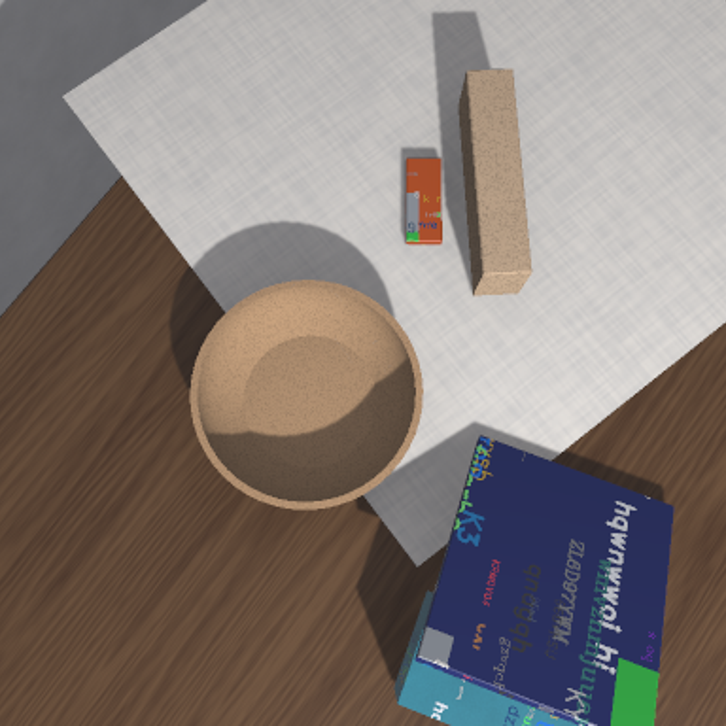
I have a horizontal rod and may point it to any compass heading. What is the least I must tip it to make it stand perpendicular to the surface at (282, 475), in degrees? 52°.
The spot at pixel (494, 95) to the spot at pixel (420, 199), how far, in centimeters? 6.7 cm.
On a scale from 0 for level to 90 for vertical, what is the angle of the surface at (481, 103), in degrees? 1°.
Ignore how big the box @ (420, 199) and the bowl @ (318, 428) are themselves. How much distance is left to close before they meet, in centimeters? 4.8 cm.
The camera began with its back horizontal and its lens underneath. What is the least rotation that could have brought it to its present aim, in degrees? 12°.
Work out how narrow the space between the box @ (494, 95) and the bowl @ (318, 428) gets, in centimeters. 4.9 cm.
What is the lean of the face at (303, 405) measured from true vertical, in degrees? 90°.
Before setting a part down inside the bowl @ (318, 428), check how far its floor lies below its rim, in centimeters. 2.9 cm.
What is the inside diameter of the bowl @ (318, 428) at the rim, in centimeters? 11.0 cm.
